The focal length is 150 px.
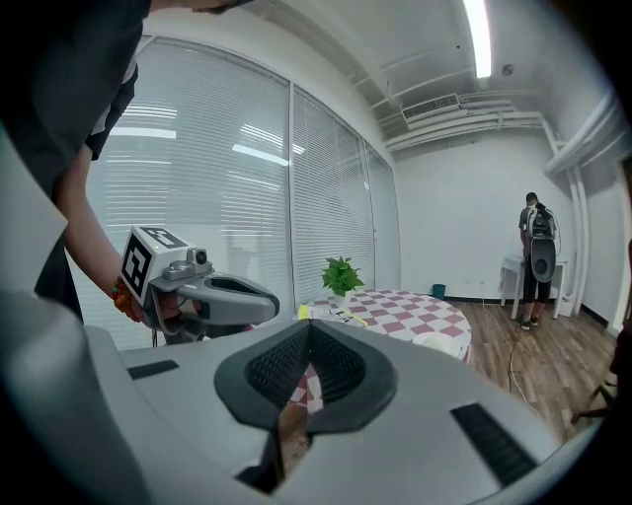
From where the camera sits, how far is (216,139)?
0.553 meters

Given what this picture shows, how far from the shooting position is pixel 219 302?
0.134 meters

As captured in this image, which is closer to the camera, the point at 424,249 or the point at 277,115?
the point at 277,115

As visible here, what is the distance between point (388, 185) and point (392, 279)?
1.514m

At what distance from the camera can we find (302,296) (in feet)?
2.953

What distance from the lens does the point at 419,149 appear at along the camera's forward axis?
2249 millimetres

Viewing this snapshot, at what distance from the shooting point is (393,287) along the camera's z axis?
2.173m

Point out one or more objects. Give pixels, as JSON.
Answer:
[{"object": "person", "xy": [530, 290]}]

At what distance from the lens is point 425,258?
2.287m

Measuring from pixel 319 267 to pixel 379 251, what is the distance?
1089mm

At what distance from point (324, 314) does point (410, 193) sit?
2.855 metres

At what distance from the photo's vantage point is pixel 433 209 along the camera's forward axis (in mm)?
2175

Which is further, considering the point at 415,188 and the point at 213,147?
the point at 415,188

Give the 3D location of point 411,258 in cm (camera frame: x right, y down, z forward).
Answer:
(178.2, 15.5, 245.4)

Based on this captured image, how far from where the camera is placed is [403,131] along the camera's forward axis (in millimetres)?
2175

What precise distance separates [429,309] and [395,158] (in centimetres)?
317.6

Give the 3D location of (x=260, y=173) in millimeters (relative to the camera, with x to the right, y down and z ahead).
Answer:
(-291, -419, 727)

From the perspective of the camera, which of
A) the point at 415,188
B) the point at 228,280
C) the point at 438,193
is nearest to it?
the point at 228,280
